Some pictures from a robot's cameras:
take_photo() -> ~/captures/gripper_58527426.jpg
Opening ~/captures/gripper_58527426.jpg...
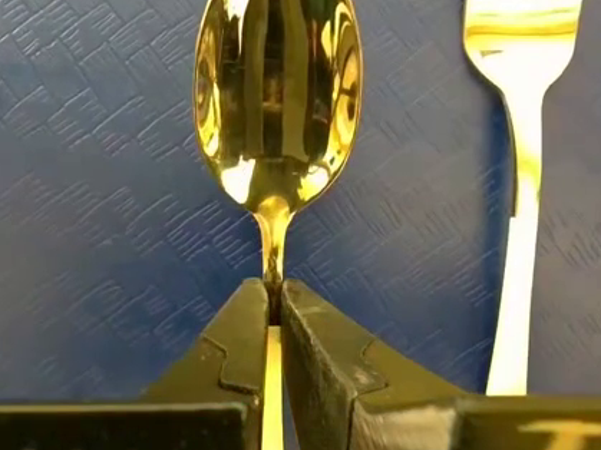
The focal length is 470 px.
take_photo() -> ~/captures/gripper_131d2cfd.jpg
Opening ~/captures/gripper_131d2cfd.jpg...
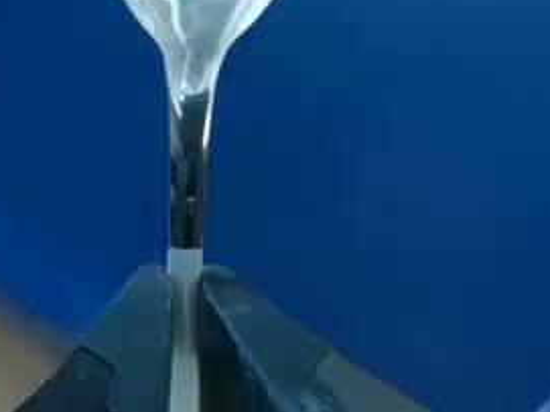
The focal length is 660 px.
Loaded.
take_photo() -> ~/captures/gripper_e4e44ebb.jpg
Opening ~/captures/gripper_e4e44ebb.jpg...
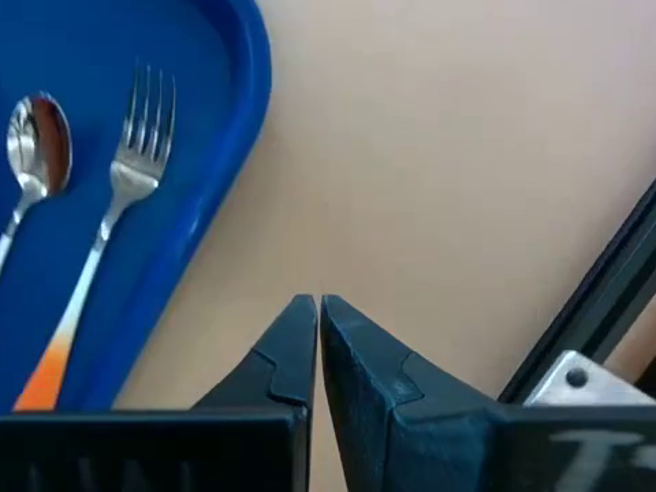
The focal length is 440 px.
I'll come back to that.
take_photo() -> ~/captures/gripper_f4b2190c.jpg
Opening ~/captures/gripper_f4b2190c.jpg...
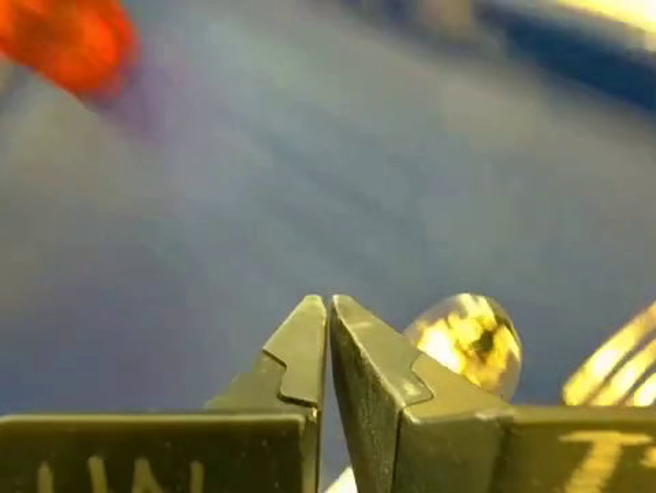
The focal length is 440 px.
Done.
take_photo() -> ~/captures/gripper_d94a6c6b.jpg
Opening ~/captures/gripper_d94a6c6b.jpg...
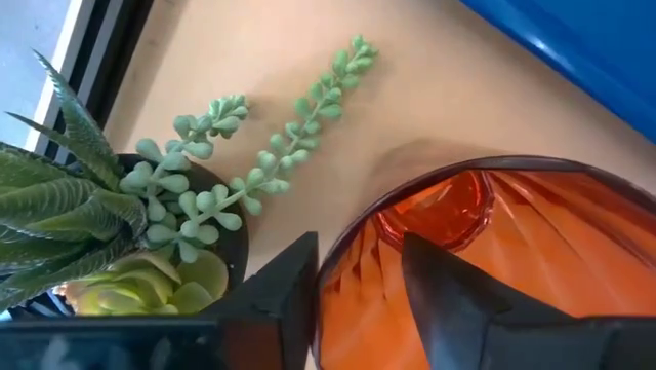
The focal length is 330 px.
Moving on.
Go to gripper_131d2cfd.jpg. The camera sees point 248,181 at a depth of ten inches.
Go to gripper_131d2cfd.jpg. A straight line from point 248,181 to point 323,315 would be two inches long.
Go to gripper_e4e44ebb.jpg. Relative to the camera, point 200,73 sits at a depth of ten inches.
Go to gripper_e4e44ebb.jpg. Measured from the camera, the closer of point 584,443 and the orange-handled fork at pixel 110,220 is point 584,443.
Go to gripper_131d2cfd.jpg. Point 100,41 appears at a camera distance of ten inches.
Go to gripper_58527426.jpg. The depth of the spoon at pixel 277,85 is four inches.
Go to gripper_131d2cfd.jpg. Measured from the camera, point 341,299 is ten inches away.
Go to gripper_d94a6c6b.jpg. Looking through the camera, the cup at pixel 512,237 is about six inches away.
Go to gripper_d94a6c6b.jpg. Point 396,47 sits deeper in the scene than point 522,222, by one inch.
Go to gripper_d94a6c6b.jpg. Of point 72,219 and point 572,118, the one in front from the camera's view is point 72,219.
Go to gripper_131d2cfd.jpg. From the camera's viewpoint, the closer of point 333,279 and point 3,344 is point 3,344.
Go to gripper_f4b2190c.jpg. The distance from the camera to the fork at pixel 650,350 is eight inches.
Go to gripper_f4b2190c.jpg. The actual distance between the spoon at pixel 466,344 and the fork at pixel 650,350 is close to three inches.
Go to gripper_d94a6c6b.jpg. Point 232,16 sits eight inches from the camera.
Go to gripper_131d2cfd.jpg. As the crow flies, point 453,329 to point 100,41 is seven inches.
